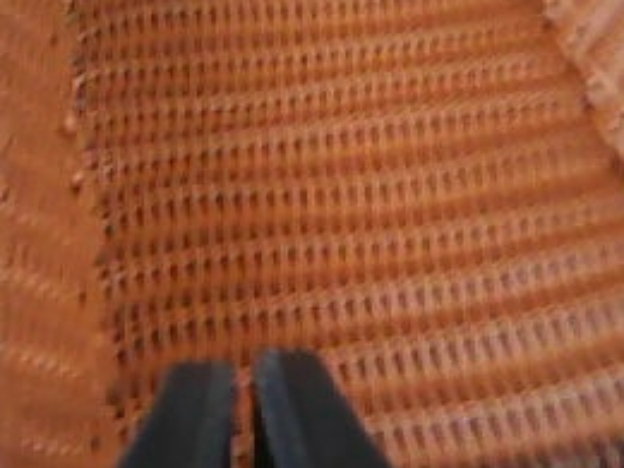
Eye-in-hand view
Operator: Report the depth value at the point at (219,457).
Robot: Its depth is about 0.094 m.
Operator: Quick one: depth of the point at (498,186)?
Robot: Around 0.373 m.
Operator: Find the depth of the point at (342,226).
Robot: Somewhere near 0.363 m.
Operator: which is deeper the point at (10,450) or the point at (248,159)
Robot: That's the point at (248,159).
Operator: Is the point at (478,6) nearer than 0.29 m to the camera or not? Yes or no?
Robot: no
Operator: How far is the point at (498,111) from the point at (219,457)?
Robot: roughly 0.311 m
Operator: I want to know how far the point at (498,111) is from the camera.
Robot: The camera is 0.391 m from the point at (498,111).
